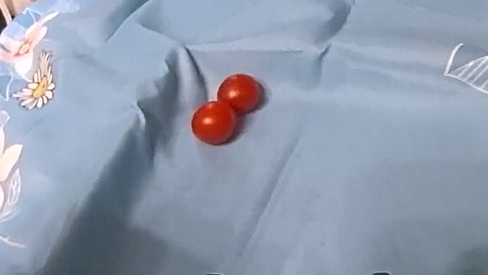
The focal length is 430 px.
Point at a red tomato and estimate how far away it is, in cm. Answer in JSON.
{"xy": [215, 120], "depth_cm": 27.2}
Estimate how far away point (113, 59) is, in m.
0.34
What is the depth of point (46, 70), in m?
0.36
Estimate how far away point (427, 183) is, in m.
0.24
